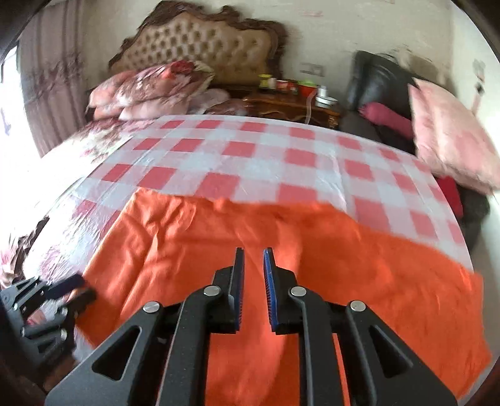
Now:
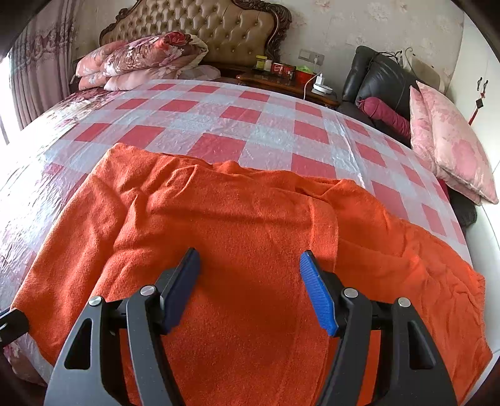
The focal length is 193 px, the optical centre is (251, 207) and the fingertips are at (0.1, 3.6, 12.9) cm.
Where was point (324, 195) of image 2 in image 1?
[298, 219]
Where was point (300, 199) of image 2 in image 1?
[273, 225]
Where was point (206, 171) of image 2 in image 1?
[203, 210]
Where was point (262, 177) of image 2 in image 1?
[245, 210]
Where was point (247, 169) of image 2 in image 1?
[238, 203]
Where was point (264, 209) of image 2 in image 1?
[245, 235]
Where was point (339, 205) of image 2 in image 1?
[312, 226]
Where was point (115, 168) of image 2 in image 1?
[141, 208]
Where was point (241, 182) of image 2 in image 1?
[228, 216]
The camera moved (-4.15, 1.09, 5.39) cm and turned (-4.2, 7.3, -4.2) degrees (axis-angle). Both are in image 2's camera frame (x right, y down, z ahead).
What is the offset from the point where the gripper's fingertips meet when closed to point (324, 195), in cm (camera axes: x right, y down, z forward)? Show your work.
In image 1: (298, 219)
Lens distortion: small
Without the rotation = (298, 219) rotated by (4.2, -7.3, 4.2) degrees = (272, 207)
Disparity in x = 272 - 324 = -52 px
Pixels from centre = 272 - 251 = 21 px
Depth = (focal length × move right - pixels from centre × move ahead) / disparity = (193 × (-4.15) - 21 × 5.39) / (-52) = (-800.95 - 113.19) / (-52) = -914.14 / (-52) = 17.6 cm
Right of the camera ≈ 7.0 cm
Down from the camera ≈ -1.2 cm
Offset = (right, down, depth) - fingertips = (7.0, -1.2, 17.6) - (0.1, 3.6, 12.9) = (6.9, -4.8, 4.7) cm
Between the fingers? no
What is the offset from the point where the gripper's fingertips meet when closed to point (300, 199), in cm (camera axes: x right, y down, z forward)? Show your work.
In image 1: (273, 225)
Lens distortion: small
Without the rotation = (273, 225) rotated by (4.2, -7.3, 4.2) degrees = (247, 211)
Disparity in x = 247 - 300 = -53 px
Pixels from centre = 247 - 251 = -4 px
Depth = (focal length × move right - pixels from centre × move ahead) / disparity = (193 × (-4.15) - (-4) × 5.39) / (-53) = (-800.95 - (-21.56)) / (-53) = -779.39 / (-53) = 14.7 cm
Right of the camera = (x - centre x) × depth / focal length = (300 - 251) × 14.7 / 193 = 3.7 cm
Down from the camera = (y - centre y) × depth / focal length = (199 - 207) × 14.7 / 193 = -0.6 cm
Offset = (right, down, depth) - fingertips = (3.7, -0.6, 14.7) - (0.1, 3.6, 12.9) = (3.6, -4.2, 1.8) cm
Between the fingers? no
